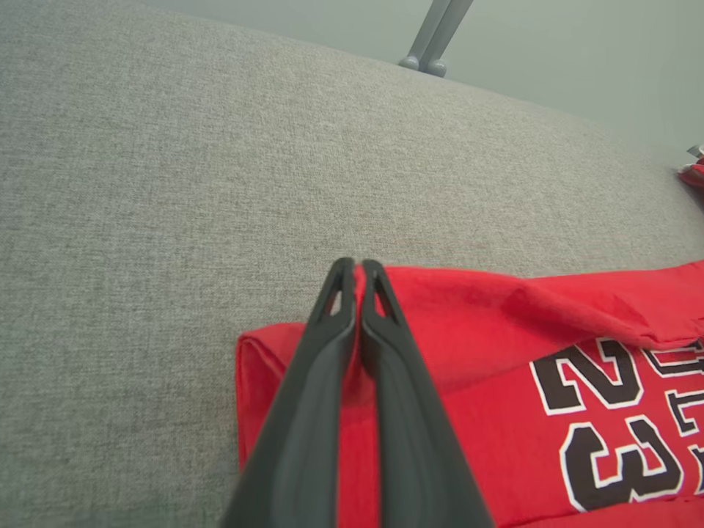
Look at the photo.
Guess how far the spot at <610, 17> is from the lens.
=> about 0.588 m
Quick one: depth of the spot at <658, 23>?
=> about 0.610 m
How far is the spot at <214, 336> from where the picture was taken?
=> about 0.137 m
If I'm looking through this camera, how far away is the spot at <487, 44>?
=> about 0.600 m
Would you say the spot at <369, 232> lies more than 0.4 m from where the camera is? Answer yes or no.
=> no
